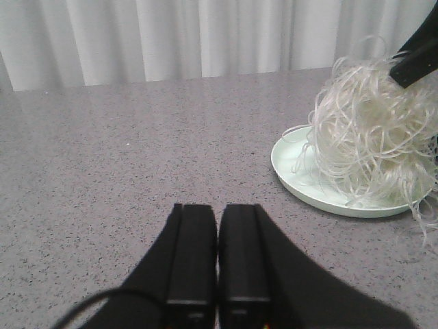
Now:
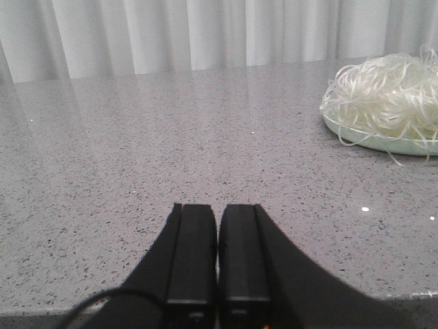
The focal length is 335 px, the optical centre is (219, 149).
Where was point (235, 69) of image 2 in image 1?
[190, 81]
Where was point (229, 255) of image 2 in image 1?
on the gripper
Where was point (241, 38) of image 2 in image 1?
[196, 48]
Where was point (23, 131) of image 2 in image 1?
out of view
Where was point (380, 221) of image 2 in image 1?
hidden
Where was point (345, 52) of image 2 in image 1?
[298, 62]
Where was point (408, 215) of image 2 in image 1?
hidden
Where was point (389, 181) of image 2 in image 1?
[332, 249]
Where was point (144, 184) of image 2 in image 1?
[103, 261]
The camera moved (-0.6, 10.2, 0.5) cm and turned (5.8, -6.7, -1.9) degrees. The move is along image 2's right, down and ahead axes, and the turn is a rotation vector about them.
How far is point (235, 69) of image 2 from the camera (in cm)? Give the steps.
Same point in image 1: (190, 81)
Lens distortion: small
Without the rotation = (190, 81) rotated by (-5.8, 6.7, 1.9) degrees = (231, 116)
Shift in y = 116 − 69 = 47 px
Pixels from centre = 116 − 149 = -33 px
Depth = (focal length × move down − pixels from centre × move ahead) / shift = (335 × 10.2 − (-33) × 0.5) / 47 = (3417 − (-16.5)) / 47 = 3433.5 / 47 = 73.1 cm
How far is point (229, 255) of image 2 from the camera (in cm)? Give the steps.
Same point in image 1: it moves with the camera, so can't triangulate
Depth ≈ 8.9 cm
